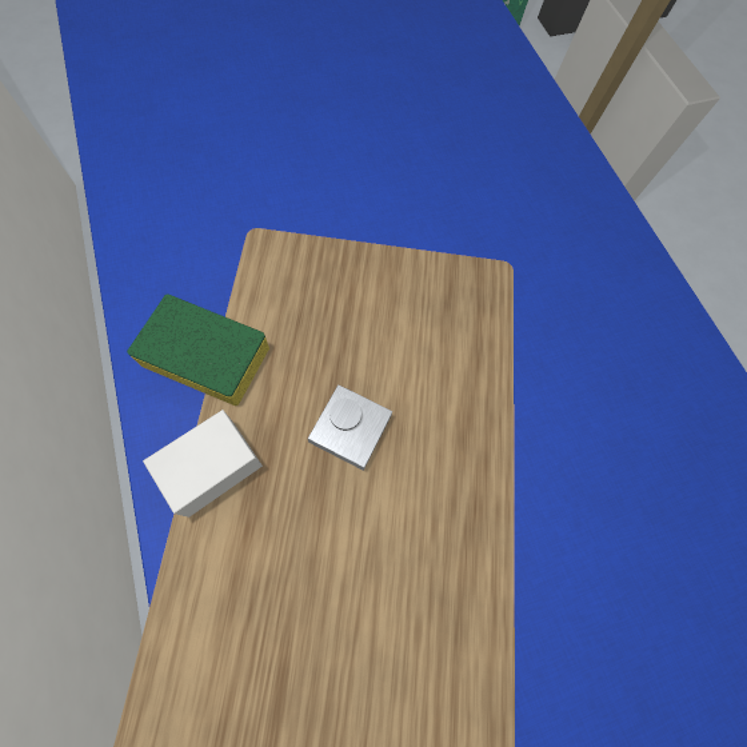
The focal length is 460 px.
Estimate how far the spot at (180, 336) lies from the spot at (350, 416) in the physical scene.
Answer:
0.188 m
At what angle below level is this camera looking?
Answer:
68 degrees
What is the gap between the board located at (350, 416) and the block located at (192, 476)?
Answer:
0.050 m
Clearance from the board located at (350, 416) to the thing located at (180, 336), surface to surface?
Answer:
0.083 m
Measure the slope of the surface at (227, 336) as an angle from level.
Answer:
0 degrees
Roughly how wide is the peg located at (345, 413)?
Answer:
0.031 m
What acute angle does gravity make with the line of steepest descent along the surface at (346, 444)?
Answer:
90 degrees
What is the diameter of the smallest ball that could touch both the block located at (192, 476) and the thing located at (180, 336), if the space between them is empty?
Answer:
0.016 m
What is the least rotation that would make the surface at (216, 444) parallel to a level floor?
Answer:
0 degrees
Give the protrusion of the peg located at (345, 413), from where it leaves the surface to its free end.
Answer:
0.007 m
